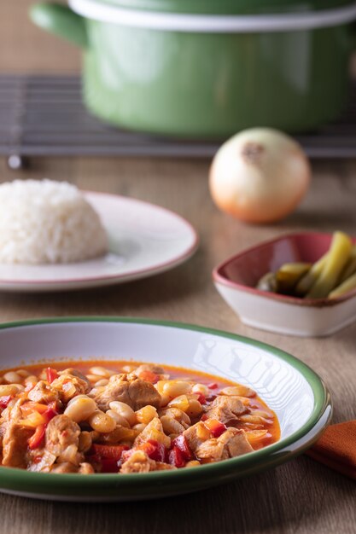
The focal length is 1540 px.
I need to know which is nearer the camera, the whole onion @ <259, 176> or the chicken piece @ <127, 392>. chicken piece
At what distance from the camera does pixel <54, 203> appear, in cm? Number only. 112.3
is the camera less than 50 centimeters away from the white bean @ <80, 409>
(Y/N) N
Could you tell me how far apart the white bean @ <80, 409> and pixel <194, 458> really are, in cm? Number only. 6.1
Depth of pixel <282, 174> from the viewer, in cm? Number only. 123.8
